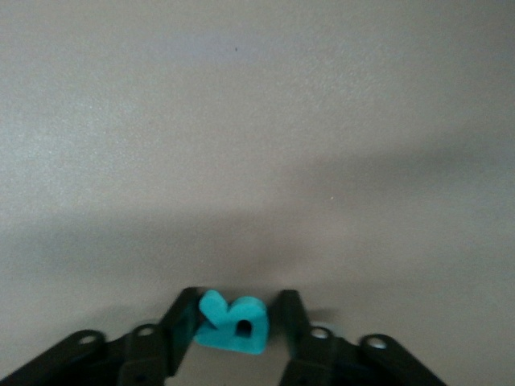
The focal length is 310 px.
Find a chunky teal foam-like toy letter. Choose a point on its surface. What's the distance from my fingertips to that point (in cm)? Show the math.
Where the fingertips would meet: at (240, 314), depth ≈ 16.4 cm
Chunky teal foam-like toy letter: at (232, 324), depth ≈ 14.3 cm
Ahead = object depth − fingertip depth = 14.3 − 16.4 = -2.1 cm
Right of the fingertips ≈ -0.2 cm
Down from the fingertips ≈ -0.3 cm
Straight-line distance = √(ahead² + right² + down²) = √((-2.1)² + (-0.2)² + (-0.3)²) = 2.1 cm
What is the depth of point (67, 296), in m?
0.151
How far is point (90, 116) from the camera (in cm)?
14.1
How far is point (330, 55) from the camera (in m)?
0.137
